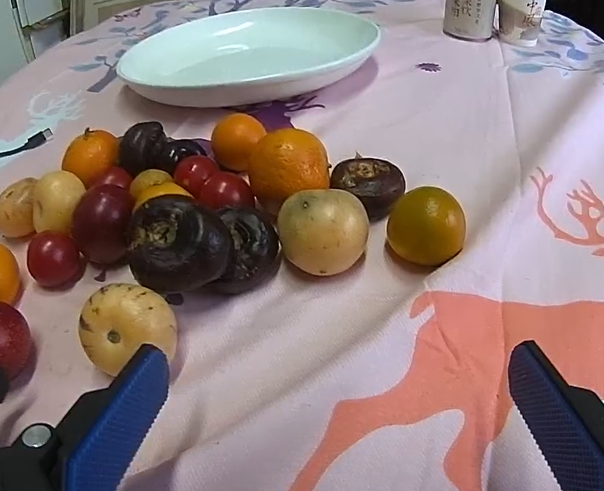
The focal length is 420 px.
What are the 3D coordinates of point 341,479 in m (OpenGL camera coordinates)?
(0.012, -0.079, -0.126)

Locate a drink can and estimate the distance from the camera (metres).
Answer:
(468, 2), 0.414 metres

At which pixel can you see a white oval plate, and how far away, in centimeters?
(249, 52), 41.3 centimeters

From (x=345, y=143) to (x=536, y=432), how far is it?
8.92 inches

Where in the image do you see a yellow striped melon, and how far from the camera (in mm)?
(127, 326), 146 mm

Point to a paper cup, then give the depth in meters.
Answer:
[523, 8], 0.401 meters

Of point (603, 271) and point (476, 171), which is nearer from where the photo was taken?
point (603, 271)

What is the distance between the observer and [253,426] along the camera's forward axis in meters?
0.134

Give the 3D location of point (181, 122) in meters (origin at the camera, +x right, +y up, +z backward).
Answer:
(-0.097, 0.097, -0.317)

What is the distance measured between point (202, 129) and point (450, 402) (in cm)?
25.4

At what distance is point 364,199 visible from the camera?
8.44 inches

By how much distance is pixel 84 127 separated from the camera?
0.335m

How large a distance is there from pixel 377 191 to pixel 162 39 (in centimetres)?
34.8

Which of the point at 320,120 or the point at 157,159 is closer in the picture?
the point at 157,159

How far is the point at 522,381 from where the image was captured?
0.098 metres

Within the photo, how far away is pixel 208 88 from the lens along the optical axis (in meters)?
0.280

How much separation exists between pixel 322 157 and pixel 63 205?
0.480 feet

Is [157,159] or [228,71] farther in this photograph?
[228,71]

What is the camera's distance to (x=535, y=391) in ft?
0.292

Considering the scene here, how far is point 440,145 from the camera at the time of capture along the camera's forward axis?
27.3cm

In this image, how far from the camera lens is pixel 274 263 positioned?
8.04 inches
